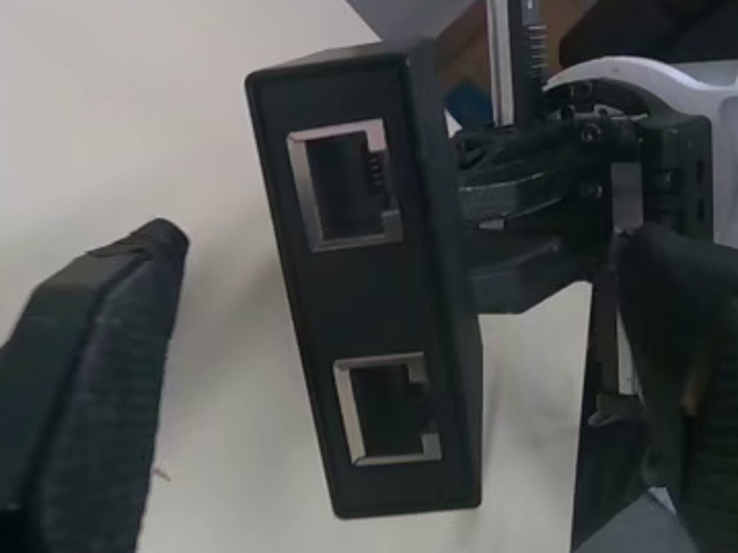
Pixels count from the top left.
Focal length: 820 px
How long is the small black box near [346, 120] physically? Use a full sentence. At its longest, the small black box near [346, 120] measures roughly 6.8 cm.
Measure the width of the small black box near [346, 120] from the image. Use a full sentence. Edge to edge, the small black box near [346, 120] spans 2.4 cm.
